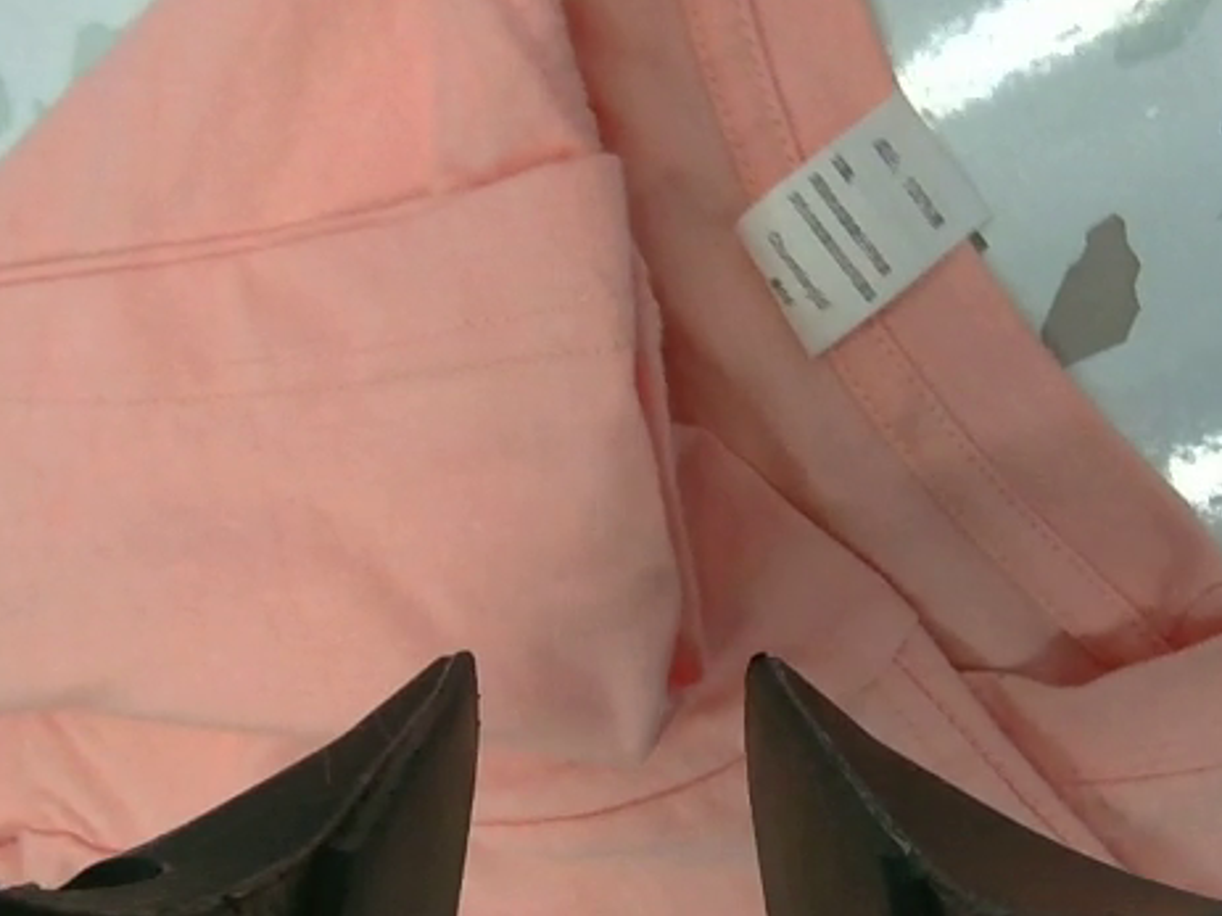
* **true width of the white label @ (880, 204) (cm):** 3.4
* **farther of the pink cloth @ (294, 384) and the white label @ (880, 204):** pink cloth
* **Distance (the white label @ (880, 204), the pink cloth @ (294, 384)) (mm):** 107
